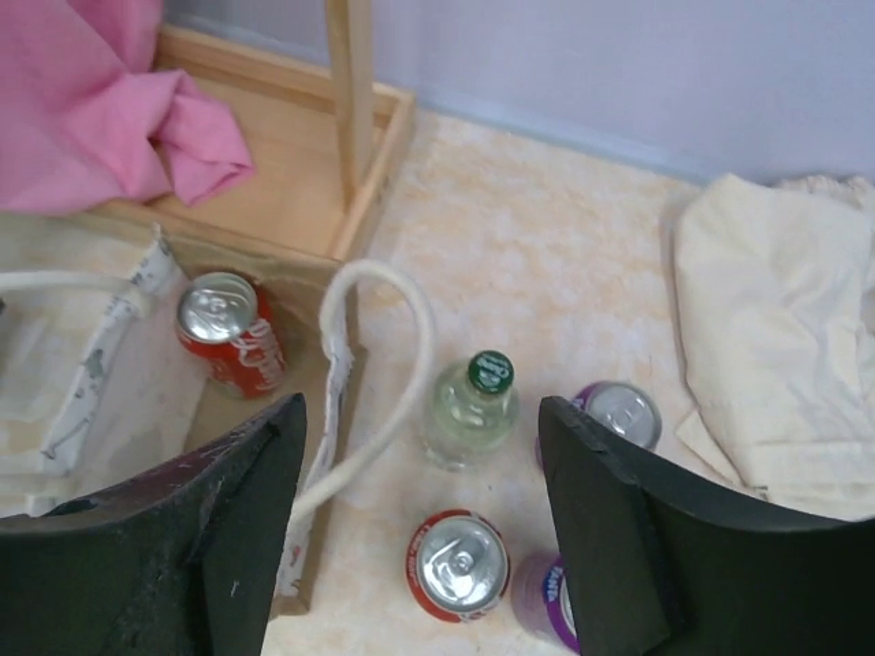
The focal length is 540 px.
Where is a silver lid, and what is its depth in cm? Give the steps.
Position in the image: (220, 304)
Edge pixels: (178, 308), (256, 308)
Span in the image = 256 − 178 = 78 px
Actual span ≈ 5.2 cm
Distance = focal length × actual span / span in the image = 540 × 5.2 / 78 = 36.0 cm
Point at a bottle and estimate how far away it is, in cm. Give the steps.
Position in the image: (472, 406)
Edge pixels: (424, 418), (519, 403)
Span in the image = √((519 − 424)² + (418 − 403)²) = 96 px
Actual span ≈ 6.4 cm
Distance = focal length × actual span / span in the image = 540 × 6.4 / 96 = 36.0 cm
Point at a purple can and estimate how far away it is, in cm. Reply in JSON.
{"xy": [539, 591], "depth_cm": 35.9}
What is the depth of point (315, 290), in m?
0.372
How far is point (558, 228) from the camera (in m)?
0.568
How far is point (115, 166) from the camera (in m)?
0.486
